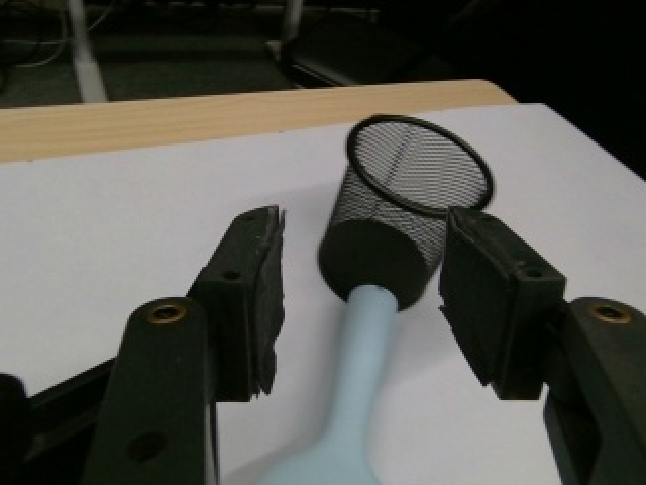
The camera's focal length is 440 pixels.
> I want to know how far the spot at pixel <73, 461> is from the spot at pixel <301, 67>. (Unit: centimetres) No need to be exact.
approx. 102 cm
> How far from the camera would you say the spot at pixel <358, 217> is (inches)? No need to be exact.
approx. 10 in
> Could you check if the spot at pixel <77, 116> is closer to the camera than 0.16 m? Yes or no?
no
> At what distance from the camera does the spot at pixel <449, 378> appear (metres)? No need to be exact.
approx. 0.27 m
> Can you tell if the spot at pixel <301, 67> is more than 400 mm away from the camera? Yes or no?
yes
